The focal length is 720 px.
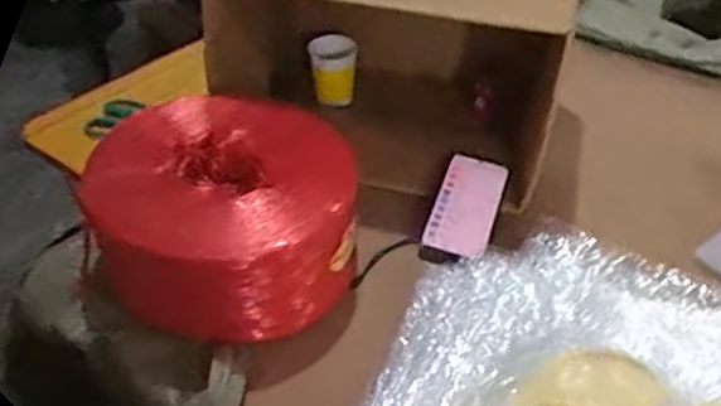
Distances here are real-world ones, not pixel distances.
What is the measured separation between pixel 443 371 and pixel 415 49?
0.521 m

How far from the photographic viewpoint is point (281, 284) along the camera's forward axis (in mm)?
680

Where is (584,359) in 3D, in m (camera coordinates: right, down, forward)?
(0.190, 0.133, 0.613)

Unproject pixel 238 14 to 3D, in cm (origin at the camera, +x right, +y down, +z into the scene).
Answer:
(-15.1, -23.3, 89.4)

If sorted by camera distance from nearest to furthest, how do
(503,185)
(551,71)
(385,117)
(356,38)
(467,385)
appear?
1. (467,385)
2. (551,71)
3. (503,185)
4. (356,38)
5. (385,117)

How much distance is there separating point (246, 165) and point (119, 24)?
5.697 ft

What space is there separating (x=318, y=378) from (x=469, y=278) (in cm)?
18.6

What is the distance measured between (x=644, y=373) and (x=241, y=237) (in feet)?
1.210

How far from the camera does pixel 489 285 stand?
72.3 cm

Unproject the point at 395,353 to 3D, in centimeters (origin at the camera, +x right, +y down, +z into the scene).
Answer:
(3.4, 14.7, 70.5)

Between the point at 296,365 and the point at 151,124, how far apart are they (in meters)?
0.316

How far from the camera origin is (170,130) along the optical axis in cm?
78.6

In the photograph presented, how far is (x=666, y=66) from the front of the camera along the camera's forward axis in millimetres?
1222

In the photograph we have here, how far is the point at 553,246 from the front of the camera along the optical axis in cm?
77.8

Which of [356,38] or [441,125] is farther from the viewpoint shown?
[441,125]

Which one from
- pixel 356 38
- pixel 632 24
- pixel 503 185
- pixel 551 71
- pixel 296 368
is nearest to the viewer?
pixel 296 368

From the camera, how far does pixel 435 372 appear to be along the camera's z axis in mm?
665

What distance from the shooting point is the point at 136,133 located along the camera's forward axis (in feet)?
2.607

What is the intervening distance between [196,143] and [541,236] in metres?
0.388

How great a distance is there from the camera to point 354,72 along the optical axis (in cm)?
103.8

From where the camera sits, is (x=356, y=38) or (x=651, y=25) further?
(x=651, y=25)

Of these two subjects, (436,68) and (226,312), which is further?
(436,68)

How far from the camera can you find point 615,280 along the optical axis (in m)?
0.748
